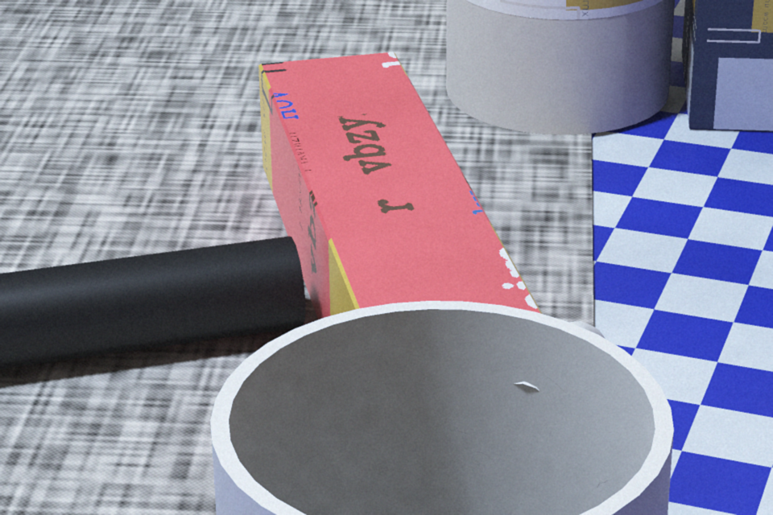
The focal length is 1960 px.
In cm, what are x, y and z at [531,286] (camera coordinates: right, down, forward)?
(4.1, 0.8, 55.0)

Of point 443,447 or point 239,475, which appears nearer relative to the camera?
point 239,475

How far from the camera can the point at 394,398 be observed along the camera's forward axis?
36.7 cm

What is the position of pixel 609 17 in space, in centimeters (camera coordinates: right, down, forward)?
(7.1, -7.6, 62.1)

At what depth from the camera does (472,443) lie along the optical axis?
372 mm

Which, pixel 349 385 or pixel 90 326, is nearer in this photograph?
pixel 349 385

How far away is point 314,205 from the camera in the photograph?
51.7 cm

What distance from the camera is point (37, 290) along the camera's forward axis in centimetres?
50.1

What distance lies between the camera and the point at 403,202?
51.6cm

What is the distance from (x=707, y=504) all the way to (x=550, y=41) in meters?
0.209

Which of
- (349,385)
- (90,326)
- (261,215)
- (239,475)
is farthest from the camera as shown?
(261,215)

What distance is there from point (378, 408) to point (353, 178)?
0.170m

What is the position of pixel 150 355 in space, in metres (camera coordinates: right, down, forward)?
(-0.062, 0.026, 0.519)

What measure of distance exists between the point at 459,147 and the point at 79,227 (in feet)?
0.416

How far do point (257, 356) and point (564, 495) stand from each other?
0.066 metres

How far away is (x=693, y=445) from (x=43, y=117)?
0.898 feet

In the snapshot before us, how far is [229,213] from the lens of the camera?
0.591 meters

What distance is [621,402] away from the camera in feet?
1.129

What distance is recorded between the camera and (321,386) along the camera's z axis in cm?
35.8

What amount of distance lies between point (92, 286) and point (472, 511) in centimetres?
16.0

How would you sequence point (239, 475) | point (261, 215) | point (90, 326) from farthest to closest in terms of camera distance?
point (261, 215)
point (90, 326)
point (239, 475)

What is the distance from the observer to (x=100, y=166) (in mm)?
621
